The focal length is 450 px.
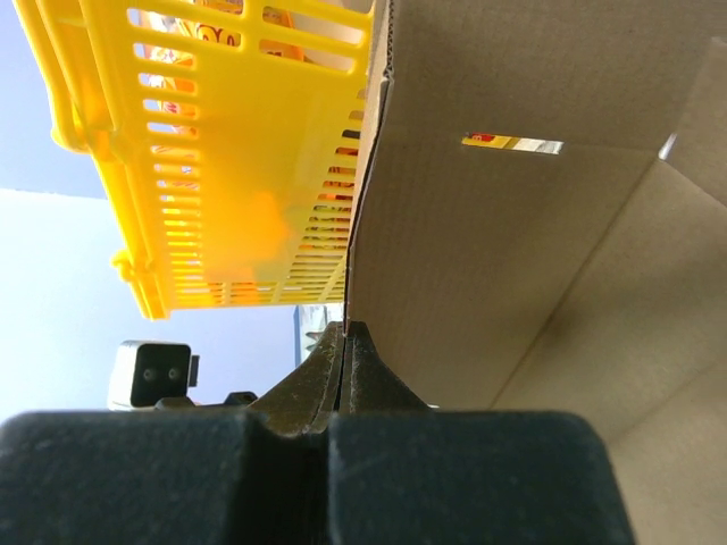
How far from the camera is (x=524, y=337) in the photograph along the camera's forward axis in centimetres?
20.7

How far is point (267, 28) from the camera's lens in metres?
0.182

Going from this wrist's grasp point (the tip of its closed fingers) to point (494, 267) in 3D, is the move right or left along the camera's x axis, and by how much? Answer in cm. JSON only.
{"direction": "right", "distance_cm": 5.6}

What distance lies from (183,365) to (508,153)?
266 mm

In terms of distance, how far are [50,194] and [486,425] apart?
1.039 metres

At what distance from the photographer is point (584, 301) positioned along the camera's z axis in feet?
0.621

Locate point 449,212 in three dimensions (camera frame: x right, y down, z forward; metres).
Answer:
(0.028, -0.021, 0.153)

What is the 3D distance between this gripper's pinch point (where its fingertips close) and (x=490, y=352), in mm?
90

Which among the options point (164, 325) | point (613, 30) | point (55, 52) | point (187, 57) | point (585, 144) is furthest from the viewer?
point (164, 325)

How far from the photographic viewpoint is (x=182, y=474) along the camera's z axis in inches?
1.23

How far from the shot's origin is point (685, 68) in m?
0.136

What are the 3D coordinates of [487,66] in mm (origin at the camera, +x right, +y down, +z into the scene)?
(34, -58, 123)

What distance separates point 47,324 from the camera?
2.468ft

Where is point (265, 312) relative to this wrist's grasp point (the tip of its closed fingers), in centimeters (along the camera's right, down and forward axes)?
(-19.2, 5.5, 72.4)

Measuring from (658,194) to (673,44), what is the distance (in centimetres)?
5.1

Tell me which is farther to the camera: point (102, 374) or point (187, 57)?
point (102, 374)

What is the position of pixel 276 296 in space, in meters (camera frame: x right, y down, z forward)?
(-0.093, 0.023, 0.461)

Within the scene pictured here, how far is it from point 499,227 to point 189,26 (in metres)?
0.150

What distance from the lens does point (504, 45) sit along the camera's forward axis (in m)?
0.120

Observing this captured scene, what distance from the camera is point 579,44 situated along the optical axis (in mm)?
123

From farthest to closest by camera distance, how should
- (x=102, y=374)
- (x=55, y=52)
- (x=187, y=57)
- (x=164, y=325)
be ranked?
1. (x=164, y=325)
2. (x=102, y=374)
3. (x=187, y=57)
4. (x=55, y=52)

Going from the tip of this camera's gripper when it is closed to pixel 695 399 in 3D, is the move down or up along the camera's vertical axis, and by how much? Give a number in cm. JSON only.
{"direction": "down", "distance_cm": 2.3}

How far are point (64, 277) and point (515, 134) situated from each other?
0.878 m

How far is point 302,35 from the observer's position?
0.615 feet

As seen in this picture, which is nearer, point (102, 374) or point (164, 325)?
point (102, 374)

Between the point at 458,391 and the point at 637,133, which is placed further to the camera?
the point at 458,391

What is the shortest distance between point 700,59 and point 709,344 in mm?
92
